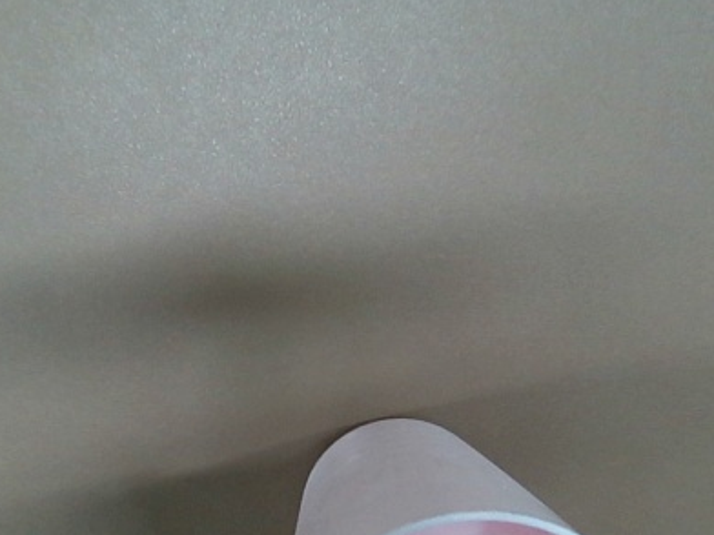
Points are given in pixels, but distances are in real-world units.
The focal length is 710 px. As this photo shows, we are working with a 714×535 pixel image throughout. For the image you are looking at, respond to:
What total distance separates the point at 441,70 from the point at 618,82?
0.161 feet

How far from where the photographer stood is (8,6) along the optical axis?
0.592ft

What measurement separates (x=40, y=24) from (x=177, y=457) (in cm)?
12.5

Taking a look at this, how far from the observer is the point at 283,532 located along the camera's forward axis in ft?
0.69

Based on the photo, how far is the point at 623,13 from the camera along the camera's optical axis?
0.20 meters

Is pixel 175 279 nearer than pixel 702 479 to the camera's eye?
Yes

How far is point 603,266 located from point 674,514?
0.08 m

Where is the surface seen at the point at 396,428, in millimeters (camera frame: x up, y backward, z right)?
(-45, -198, 11)

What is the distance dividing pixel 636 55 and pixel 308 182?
0.10 metres

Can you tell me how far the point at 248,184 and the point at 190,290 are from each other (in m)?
0.03

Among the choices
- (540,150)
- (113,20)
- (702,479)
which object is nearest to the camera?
(113,20)

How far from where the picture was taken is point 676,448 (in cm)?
22.2

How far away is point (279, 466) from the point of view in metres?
0.21

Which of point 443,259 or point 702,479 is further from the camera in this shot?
point 702,479

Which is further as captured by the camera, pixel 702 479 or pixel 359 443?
pixel 702 479

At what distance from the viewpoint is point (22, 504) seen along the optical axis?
0.646 ft

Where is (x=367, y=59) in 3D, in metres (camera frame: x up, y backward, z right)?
(0.056, -0.195, 0.002)

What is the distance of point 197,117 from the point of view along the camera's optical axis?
190mm

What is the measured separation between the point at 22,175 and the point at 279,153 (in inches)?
2.76

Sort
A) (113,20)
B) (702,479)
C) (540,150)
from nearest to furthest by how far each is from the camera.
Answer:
(113,20) → (540,150) → (702,479)

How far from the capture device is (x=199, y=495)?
204mm

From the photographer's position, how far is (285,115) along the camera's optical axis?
0.636 feet

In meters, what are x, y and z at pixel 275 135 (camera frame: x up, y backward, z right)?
(0.036, -0.194, -0.022)
